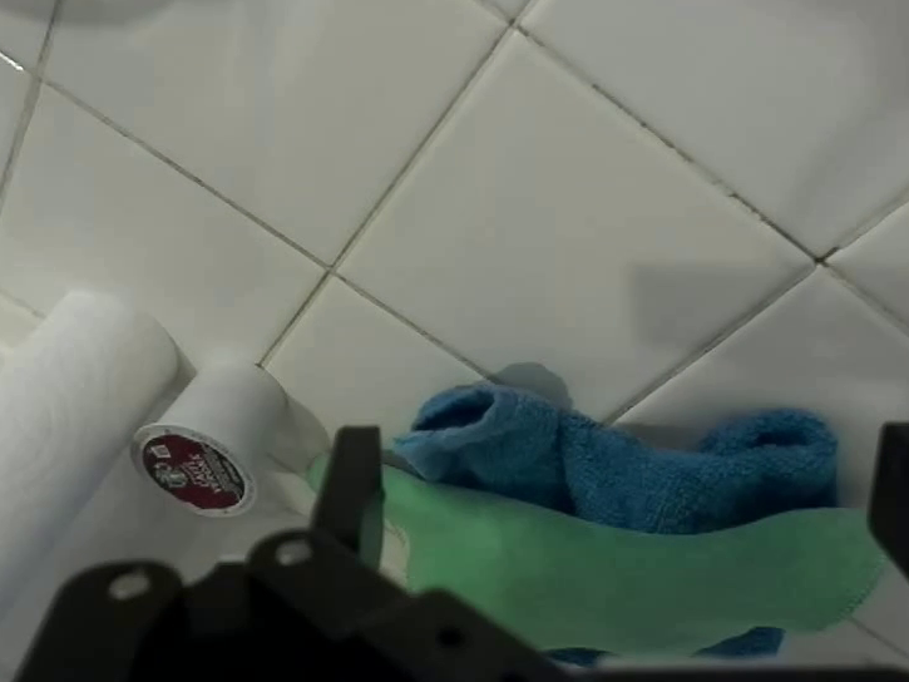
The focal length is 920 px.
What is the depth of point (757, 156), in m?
0.248
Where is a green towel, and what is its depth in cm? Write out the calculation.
Position in the image: (581, 583)
Endpoints: (409, 552), (867, 595)
Apparent span = sqrt((867 - 409)^2 + (595 - 552)^2) = 460 px
Actual span ≈ 15.7 cm
Depth = focal length * actual span / apparent span = 920 * 15.7 / 460 = 31.4 cm
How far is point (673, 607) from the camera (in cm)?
29.7
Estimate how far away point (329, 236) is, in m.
0.306
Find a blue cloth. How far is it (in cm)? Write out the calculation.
Position in the image: (490, 441)
Endpoints: (394, 443), (835, 481)
Apparent span = sqrt((835 - 394)^2 + (481 - 443)^2) = 443 px
Actual span ≈ 14.9 cm
Depth = focal length * actual span / apparent span = 920 * 14.9 / 443 = 30.9 cm
